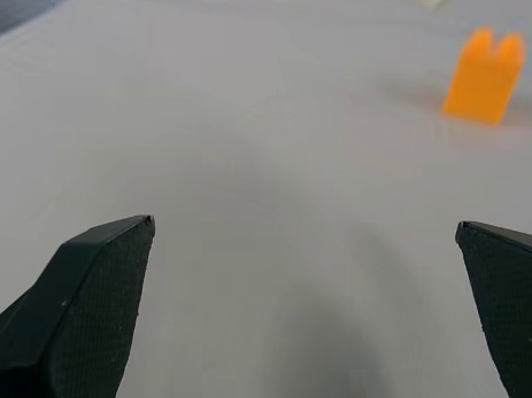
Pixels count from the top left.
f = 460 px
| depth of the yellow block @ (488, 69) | 0.23 meters |
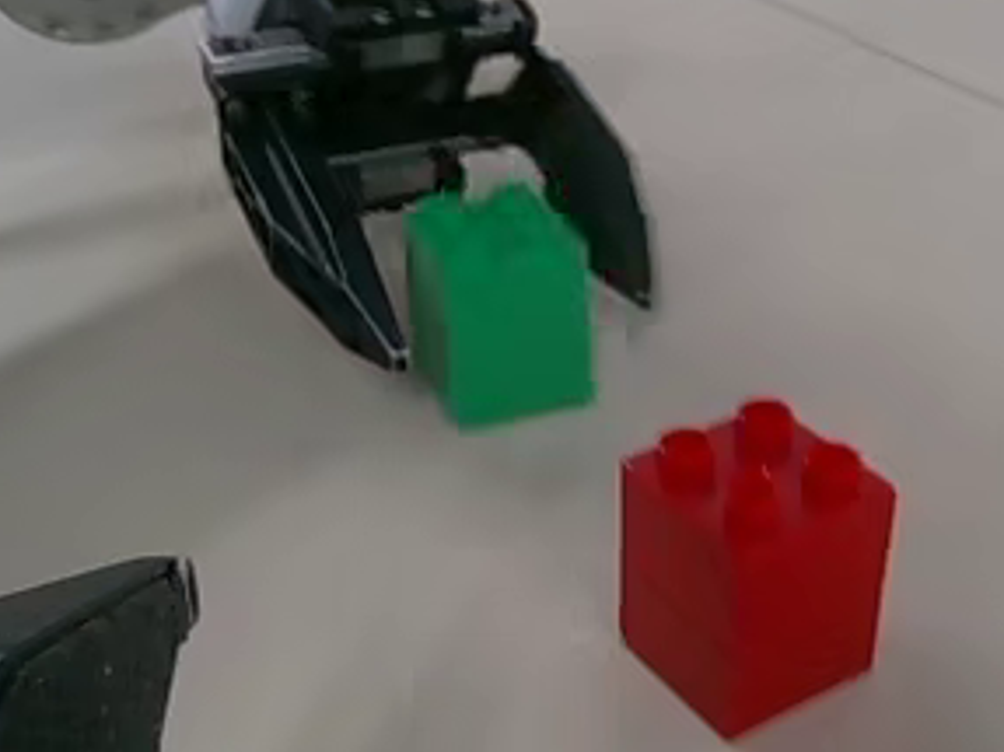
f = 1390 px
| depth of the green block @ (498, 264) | 0.27 meters |
